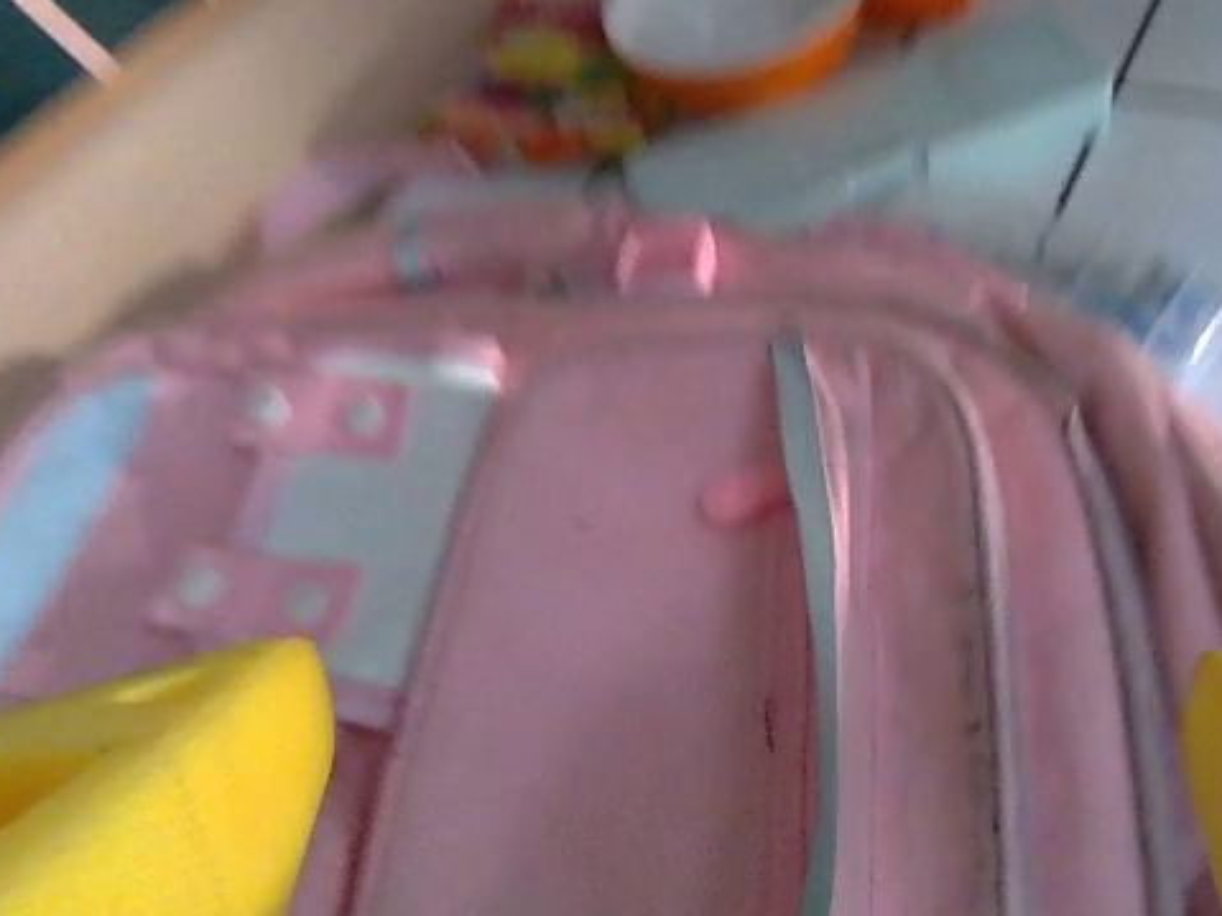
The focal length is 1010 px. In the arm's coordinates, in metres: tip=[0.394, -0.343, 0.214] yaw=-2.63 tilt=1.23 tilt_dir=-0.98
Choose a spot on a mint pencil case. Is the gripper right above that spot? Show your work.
Mint pencil case: at (881, 139)
Spot straight below the gripper: below the picture
Gap right in the picture ≈ 0.019 m
Gap up in the picture ≈ 0.291 m
Picture right, in the arm's axes = (cos(yaw), sin(yaw)) = (cos(-2.63), sin(-2.63)) = (-0.872, -0.490)
Picture up, in the arm's axes = (-sin(yaw), cos(yaw)) = (0.490, -0.872)
Move = gap right × picture right + gap up × picture up = 0.019 × (-0.872, -0.490) + 0.291 × (0.490, -0.872) = (0.126, -0.263) m
New position = tip + move = (0.394, -0.343) + (0.126, -0.263) = (0.520, -0.606) m
Length of the move = √(0.126² + (-0.263)²) = 0.292 m
Lined up (within 0.02 m)? 0.292 ≥ 0.02, so no
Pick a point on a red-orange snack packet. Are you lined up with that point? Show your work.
Red-orange snack packet: at (529, 54)
Spot straight below the gripper: below the picture
Gap right in the picture ≈ -0.137 m
Gap up in the picture ≈ 0.387 m
Picture right, in the arm's axes = (cos(yaw), sin(yaw)) = (cos(-2.63), sin(-2.63)) = (-0.872, -0.490)
Picture up, in the arm's axes = (-sin(yaw), cos(yaw)) = (0.490, -0.872)
Move = gap right × picture right + gap up × picture up = -0.137 × (-0.872, -0.490) + 0.387 × (0.490, -0.872) = (0.309, -0.270) m
New position = tip + move = (0.394, -0.343) + (0.309, -0.270) = (0.703, -0.613) m
Length of the move = √(0.309² + (-0.270)²) = 0.410 m
Lined up (within 0.02 m)? 0.410 ≥ 0.02, so no
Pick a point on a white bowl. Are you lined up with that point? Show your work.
White bowl: at (736, 8)
Spot straight below the gripper: below the picture
Gap right in the picture ≈ -0.037 m
Gap up in the picture ≈ 0.395 m
Picture right, in the arm's axes = (cos(yaw), sin(yaw)) = (cos(-2.63), sin(-2.63)) = (-0.872, -0.490)
Picture up, in the arm's axes = (-sin(yaw), cos(yaw)) = (0.490, -0.872)
Move = gap right × picture right + gap up × picture up = -0.037 × (-0.872, -0.490) + 0.395 × (0.490, -0.872) = (0.226, -0.326) m
New position = tip + move = (0.394, -0.343) + (0.226, -0.326) = (0.620, -0.669) m
Length of the move = √(0.226² + (-0.326)²) = 0.397 m
Lined up (within 0.02 m)? 0.397 ≥ 0.02, so no
